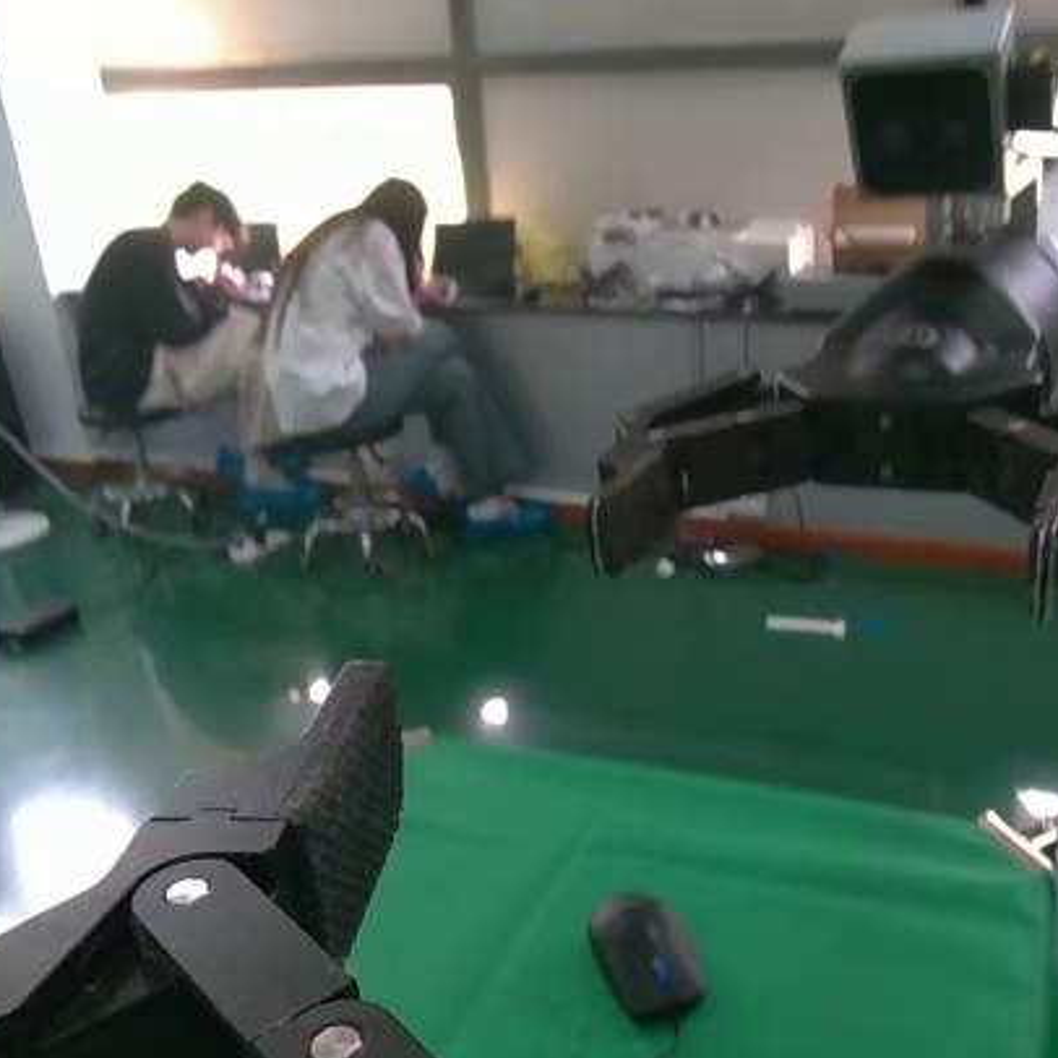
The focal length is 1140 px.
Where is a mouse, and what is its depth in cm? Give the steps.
Pixel: (650, 955)
Opposite edges: (616, 895), (678, 1018)
Size in the image = √((678 - 616)² + (1018 - 895)²) = 138 px
Actual size ≈ 9.0 cm
Distance = focal length · actual size / size in the image = 1140 · 9.0 / 138 = 74.3 cm
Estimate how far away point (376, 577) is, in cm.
301.4
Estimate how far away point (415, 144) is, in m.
3.27
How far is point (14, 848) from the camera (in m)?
1.88
